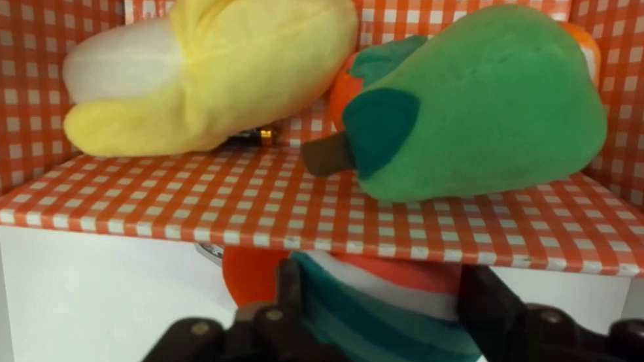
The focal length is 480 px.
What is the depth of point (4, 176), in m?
0.184
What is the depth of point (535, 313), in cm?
12.4
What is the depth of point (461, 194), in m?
0.161
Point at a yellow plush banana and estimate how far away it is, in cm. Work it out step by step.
Pixel: (197, 74)
Edge pixels: (63, 74), (338, 67)
Size in pixels = sqrt((338 - 63)**2 + (74 - 67)**2) = 275 px
Physical size ~ 11.5 cm
Distance = focal length * physical size / size in pixels = 480 * 11.5 / 275 = 20.1 cm
